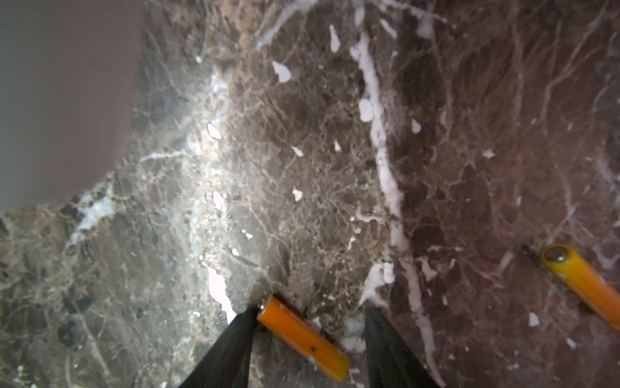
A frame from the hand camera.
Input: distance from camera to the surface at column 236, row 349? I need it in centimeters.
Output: 7.2 cm
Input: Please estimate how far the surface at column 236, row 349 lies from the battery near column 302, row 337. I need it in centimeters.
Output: 2.9 cm
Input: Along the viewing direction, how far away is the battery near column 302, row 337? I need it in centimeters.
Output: 9.0 cm
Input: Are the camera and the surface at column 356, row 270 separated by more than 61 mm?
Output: Yes
